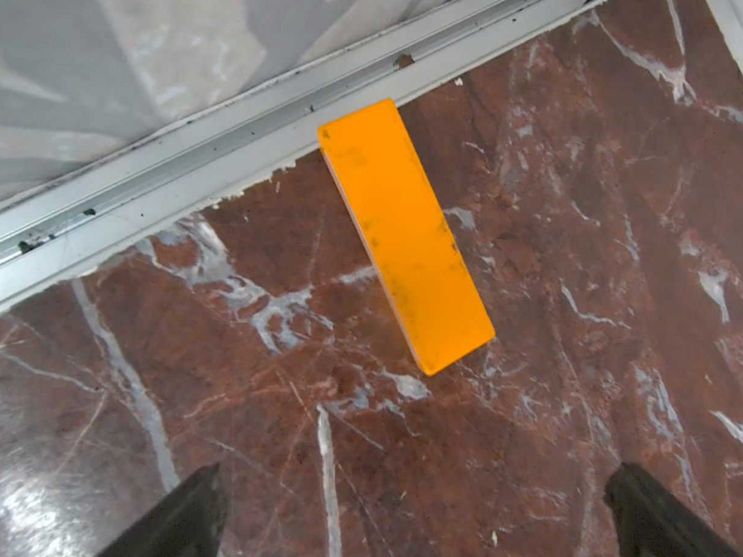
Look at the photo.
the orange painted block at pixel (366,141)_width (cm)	2.9
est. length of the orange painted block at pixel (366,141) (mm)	87
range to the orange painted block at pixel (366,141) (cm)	14.0
